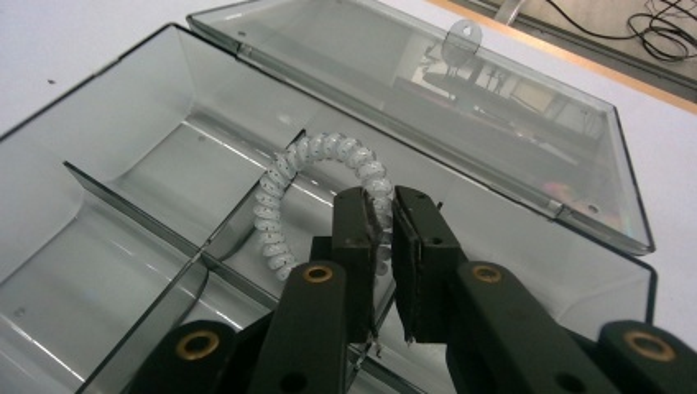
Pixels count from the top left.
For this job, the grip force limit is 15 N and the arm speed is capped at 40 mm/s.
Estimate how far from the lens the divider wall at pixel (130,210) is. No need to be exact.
The estimated depth of the divider wall at pixel (130,210) from the camera is 5 inches.
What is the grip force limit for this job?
15 N
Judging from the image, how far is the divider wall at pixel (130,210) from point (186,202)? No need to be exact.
The divider wall at pixel (130,210) and point (186,202) sit about 1 inch from each other.
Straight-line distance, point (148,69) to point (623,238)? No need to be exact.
Point (148,69) and point (623,238) are 7 inches apart.
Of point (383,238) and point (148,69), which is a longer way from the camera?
Given point (383,238) and point (148,69), the farther one from the lens is point (148,69).
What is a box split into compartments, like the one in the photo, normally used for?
It is used to store small items and keep them sorted.
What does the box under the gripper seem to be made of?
Clear plastic
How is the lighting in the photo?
Fairly bright, with some reflections
